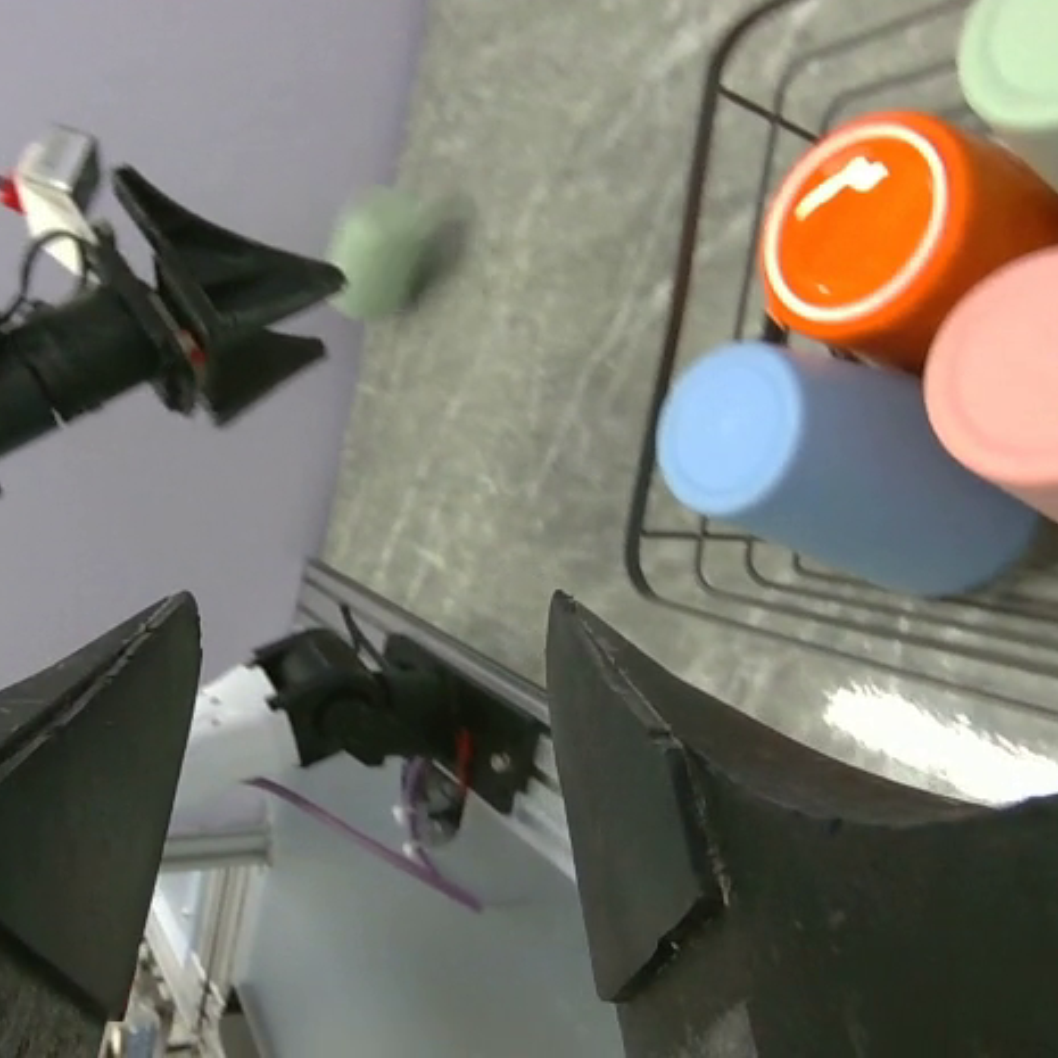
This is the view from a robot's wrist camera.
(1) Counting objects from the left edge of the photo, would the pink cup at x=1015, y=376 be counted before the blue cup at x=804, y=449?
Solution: no
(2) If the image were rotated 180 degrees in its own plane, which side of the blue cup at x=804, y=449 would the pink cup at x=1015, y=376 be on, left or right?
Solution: left
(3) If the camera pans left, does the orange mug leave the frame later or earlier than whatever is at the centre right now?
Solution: earlier
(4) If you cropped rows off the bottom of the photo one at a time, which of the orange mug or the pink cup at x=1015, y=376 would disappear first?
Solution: the pink cup
